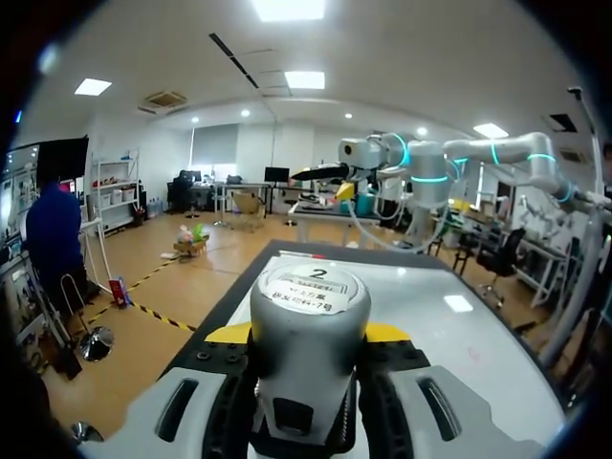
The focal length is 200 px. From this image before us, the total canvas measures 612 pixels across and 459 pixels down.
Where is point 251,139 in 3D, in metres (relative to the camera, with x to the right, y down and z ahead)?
(-1.522, -2.527, 4.642)

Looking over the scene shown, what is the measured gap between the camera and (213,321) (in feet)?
0.989

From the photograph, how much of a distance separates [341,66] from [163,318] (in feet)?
11.095

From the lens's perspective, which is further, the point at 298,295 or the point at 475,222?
the point at 475,222

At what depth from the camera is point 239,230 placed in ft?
11.543

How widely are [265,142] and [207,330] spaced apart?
5.192 meters

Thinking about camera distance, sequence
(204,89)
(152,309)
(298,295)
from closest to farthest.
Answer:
(298,295) → (152,309) → (204,89)

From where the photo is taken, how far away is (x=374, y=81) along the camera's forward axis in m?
2.255

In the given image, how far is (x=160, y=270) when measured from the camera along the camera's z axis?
180.7 centimetres

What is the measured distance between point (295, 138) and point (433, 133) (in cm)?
342.1

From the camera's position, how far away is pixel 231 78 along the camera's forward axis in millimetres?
2290

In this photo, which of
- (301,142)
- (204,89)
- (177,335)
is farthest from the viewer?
(301,142)

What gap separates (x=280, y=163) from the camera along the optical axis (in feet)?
15.874

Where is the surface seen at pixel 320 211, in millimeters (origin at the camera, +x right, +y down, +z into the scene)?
(75, -192, 1543)

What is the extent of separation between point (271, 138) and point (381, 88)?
3.086 metres

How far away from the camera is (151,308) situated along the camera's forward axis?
47.66 inches

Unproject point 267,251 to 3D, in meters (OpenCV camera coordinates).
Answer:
(-0.142, 0.046, 0.646)

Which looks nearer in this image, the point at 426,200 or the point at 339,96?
the point at 426,200

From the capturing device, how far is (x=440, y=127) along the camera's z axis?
318.8cm

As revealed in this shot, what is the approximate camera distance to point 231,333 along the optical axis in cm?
8.4

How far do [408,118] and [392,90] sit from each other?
42.91 inches

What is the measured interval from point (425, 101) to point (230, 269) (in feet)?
12.692
